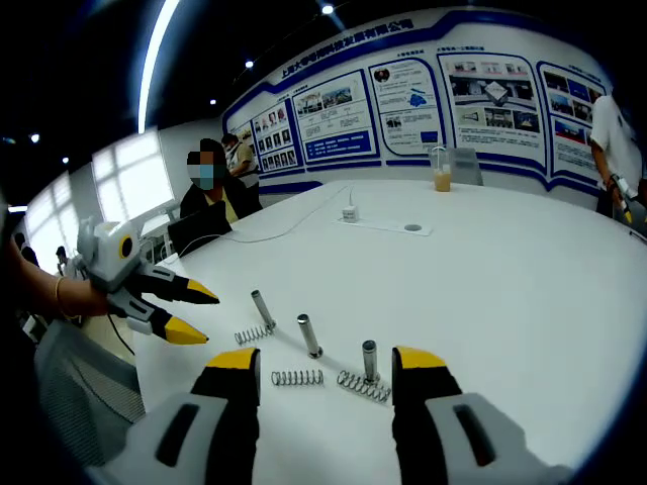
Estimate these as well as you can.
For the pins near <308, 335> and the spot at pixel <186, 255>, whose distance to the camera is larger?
the spot at pixel <186, 255>
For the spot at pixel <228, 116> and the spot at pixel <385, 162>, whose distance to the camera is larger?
the spot at pixel <228, 116>
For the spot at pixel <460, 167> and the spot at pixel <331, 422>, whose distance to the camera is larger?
the spot at pixel <460, 167>
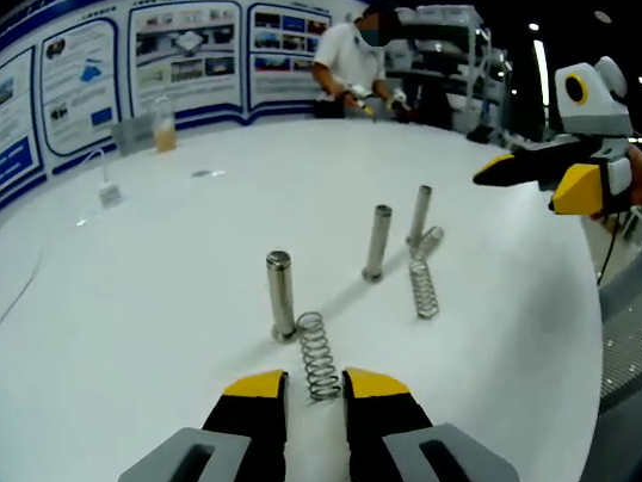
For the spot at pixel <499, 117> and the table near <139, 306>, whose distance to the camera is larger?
the spot at pixel <499, 117>
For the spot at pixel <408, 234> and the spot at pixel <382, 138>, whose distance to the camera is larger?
the spot at pixel <382, 138>
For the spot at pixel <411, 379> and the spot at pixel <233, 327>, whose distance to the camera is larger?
the spot at pixel <233, 327>
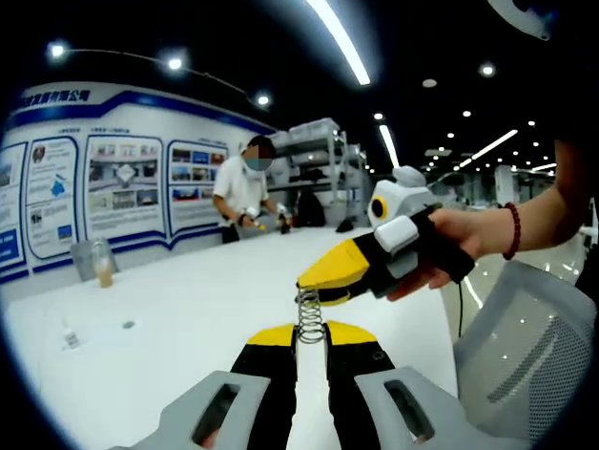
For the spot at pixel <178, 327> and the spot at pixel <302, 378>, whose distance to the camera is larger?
the spot at pixel <178, 327>
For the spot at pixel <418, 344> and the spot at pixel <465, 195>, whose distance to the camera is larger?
the spot at pixel <465, 195>
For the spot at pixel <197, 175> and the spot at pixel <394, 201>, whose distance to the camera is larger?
the spot at pixel <197, 175>
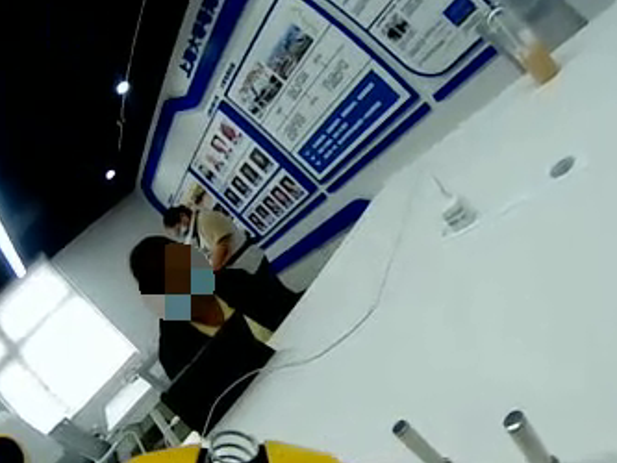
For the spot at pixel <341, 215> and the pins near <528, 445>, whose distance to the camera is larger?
the spot at pixel <341, 215>
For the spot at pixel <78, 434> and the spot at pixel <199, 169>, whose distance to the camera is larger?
the spot at pixel <199, 169>
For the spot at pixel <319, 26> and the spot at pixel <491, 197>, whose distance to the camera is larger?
the spot at pixel <319, 26>
